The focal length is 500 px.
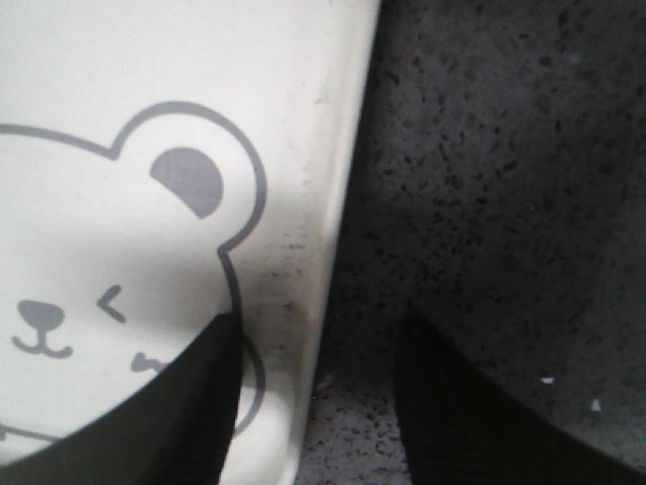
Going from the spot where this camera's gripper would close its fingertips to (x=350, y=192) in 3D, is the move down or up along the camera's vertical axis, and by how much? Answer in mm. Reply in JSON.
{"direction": "up", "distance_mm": 37}

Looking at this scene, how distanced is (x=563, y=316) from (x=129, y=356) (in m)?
0.105

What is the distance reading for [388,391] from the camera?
0.128 meters

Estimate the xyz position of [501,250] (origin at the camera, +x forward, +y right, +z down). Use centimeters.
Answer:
(11.3, 4.0, 0.6)

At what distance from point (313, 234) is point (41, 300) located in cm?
7.0

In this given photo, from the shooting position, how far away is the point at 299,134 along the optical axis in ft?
0.344

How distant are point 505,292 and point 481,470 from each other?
0.058 metres

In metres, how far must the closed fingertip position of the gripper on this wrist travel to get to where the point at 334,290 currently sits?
0.015

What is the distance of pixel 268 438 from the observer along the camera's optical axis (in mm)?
132

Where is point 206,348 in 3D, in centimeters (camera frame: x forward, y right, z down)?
(9.7, -2.3, 2.4)

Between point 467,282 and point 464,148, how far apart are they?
0.031m

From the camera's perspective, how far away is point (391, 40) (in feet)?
0.330

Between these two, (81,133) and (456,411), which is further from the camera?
(81,133)

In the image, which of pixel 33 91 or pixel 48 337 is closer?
pixel 33 91

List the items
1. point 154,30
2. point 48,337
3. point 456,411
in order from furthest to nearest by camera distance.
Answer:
point 48,337
point 154,30
point 456,411

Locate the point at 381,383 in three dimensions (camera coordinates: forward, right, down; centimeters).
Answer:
(12.7, 1.4, 4.0)

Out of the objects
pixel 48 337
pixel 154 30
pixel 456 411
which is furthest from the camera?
pixel 48 337

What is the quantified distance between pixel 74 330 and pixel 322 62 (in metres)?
0.090

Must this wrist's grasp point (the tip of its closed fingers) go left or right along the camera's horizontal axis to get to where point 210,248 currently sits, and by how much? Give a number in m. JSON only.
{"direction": "left", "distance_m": 0.026}

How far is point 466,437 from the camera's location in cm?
7.2

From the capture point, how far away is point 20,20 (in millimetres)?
103

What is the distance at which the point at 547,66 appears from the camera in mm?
100

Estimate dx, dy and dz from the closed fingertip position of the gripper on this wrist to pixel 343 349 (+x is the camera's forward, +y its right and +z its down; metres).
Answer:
(0.005, 0.005, 0.001)

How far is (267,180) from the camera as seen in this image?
10.9cm

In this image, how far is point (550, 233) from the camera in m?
0.111

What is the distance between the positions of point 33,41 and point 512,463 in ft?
0.376
